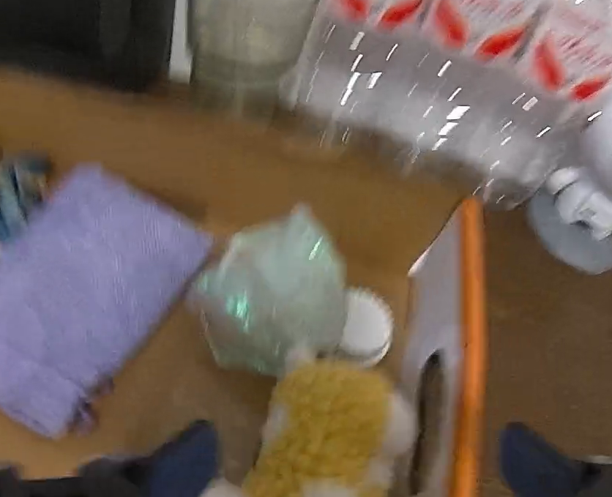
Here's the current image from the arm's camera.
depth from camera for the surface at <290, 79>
35.6 centimetres
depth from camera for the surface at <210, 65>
34.8 centimetres
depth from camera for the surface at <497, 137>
34.6 centimetres
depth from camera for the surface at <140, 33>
33.0 centimetres
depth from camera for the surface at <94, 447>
21.5 centimetres
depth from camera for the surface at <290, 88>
36.2 centimetres
